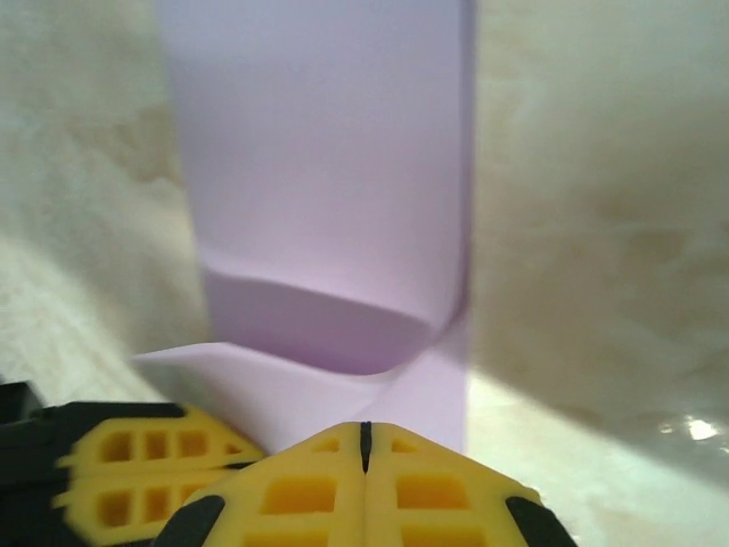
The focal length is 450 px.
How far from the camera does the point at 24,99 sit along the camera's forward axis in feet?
0.658

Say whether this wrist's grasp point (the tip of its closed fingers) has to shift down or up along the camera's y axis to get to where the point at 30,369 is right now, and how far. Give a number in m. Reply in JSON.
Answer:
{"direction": "down", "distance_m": 0.030}

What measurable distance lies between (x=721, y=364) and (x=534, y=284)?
0.034 m

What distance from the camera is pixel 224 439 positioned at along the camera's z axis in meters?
0.163

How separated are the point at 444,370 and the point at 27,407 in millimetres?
153

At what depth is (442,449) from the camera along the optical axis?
7.8cm

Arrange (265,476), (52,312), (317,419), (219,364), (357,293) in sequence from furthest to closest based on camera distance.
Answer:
1. (52,312)
2. (219,364)
3. (317,419)
4. (357,293)
5. (265,476)

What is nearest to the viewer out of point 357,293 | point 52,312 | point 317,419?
point 357,293

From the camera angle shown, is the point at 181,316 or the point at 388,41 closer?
the point at 388,41

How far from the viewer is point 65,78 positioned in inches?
6.90

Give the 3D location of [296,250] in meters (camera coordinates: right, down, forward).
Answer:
(-0.020, -0.008, 0.129)

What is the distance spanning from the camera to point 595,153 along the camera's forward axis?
0.079m

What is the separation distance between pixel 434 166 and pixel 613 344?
5.1 cm

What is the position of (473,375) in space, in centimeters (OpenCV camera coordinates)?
(2.6, 2.3, 10.7)

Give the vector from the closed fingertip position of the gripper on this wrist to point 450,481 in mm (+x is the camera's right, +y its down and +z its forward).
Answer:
(13, -4, -24)

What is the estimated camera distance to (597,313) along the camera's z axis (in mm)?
87

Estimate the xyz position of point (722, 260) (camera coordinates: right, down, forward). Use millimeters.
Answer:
(59, -3, 73)

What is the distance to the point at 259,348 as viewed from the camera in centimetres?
15.3

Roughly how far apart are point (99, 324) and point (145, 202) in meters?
0.092

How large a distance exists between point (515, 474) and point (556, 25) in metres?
0.097

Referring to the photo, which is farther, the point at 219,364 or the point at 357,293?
the point at 219,364

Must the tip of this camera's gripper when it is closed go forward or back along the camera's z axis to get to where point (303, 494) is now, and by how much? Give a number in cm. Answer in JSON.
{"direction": "back", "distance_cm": 2.2}

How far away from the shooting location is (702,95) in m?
0.069

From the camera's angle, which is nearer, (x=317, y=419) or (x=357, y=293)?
(x=357, y=293)

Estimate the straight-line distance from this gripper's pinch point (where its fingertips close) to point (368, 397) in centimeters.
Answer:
3.6

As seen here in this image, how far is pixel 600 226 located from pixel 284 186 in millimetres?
80

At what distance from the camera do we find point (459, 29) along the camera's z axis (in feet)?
0.283
